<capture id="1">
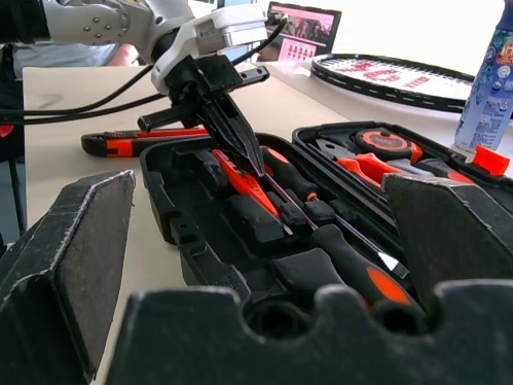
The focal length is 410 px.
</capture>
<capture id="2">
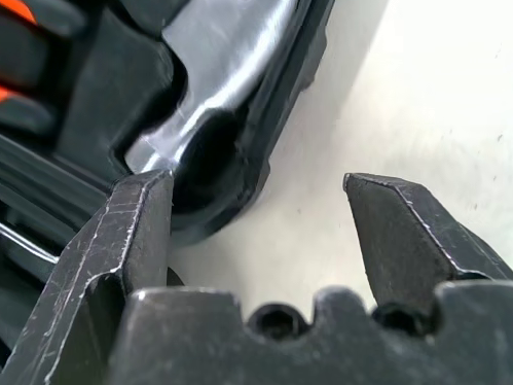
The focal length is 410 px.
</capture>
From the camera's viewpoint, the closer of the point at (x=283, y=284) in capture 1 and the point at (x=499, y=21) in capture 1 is the point at (x=283, y=284) in capture 1.
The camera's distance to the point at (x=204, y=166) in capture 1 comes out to 0.32 m.
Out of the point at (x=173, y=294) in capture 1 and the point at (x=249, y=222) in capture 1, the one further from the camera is the point at (x=249, y=222) in capture 1.
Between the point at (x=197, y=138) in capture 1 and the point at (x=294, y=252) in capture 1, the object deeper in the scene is the point at (x=197, y=138) in capture 1.
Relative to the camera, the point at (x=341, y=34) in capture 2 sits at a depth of 0.12 m.
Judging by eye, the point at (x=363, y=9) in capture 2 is 0.12 m from the camera.
